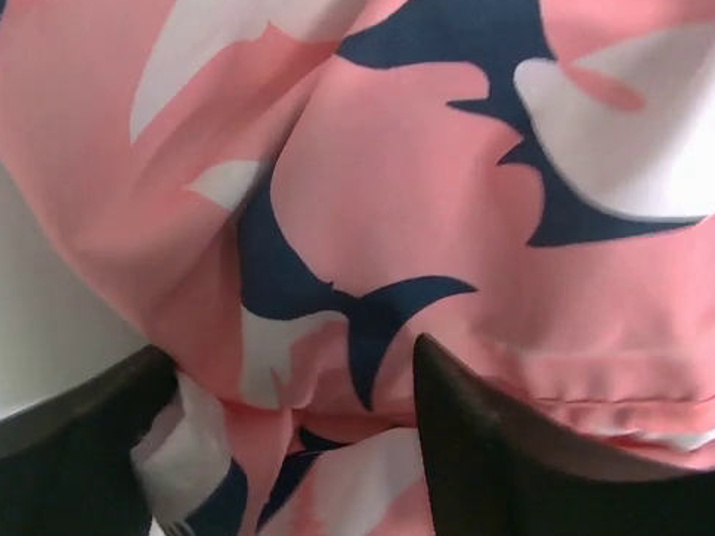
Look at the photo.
- Quick sanity check: the shorts at (x=334, y=214) more than 60 mm out from the camera?
= yep
- Who's closer to the camera, the spot at pixel (x=356, y=318) or the spot at pixel (x=40, y=117)?
= spot at pixel (x=40, y=117)
- Estimate the distance from the camera to the spot at pixel (x=343, y=371). (in mm) Leave out the unit.
= 126
- Depth estimate for the spot at pixel (x=170, y=197), please. (in mm) Leave out the unit.
= 106
- In this image, is the spot at pixel (x=569, y=117) over 91 mm away from the camera?
= yep
- Give me the depth of the spot at pixel (x=46, y=36). (in mm) Leave out the unit.
= 98
